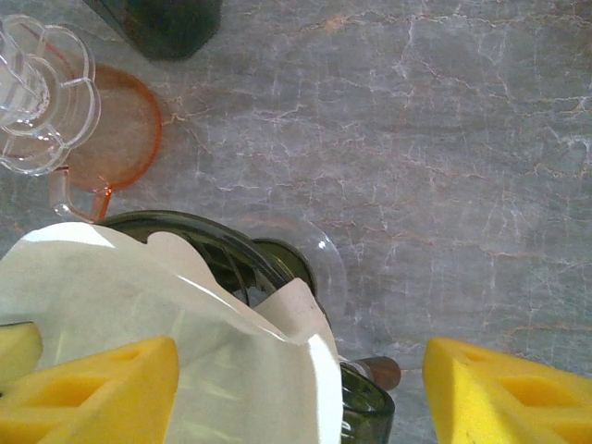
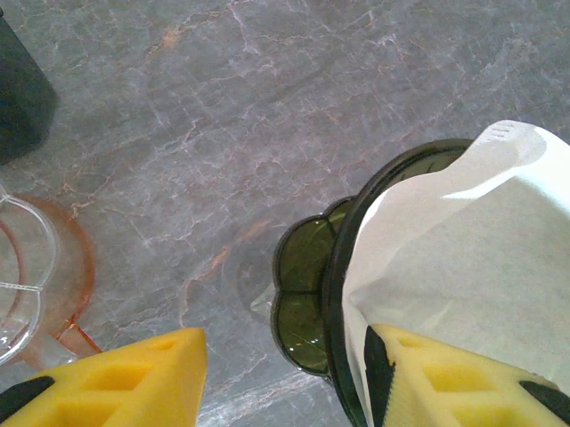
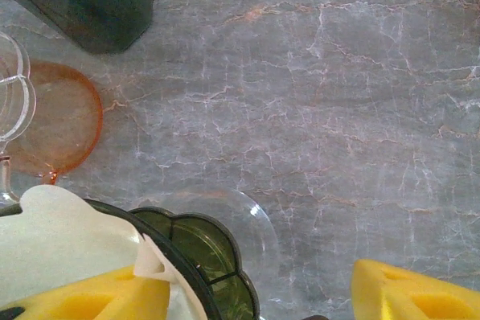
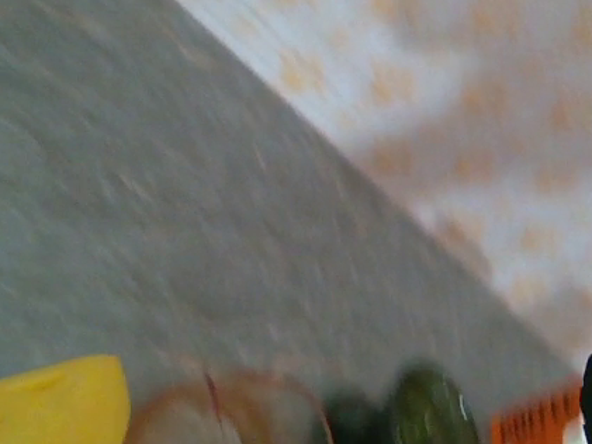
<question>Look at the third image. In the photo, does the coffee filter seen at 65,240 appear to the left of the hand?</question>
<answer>yes</answer>
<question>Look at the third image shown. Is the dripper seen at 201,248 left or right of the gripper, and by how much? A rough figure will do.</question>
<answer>left by 30 millimetres</answer>
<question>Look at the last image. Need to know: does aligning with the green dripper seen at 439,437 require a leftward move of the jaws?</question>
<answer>no</answer>
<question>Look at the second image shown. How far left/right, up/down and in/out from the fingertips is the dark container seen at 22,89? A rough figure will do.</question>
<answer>left by 157 millimetres, up by 49 millimetres and forward by 146 millimetres</answer>
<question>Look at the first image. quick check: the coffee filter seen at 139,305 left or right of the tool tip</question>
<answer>left</answer>
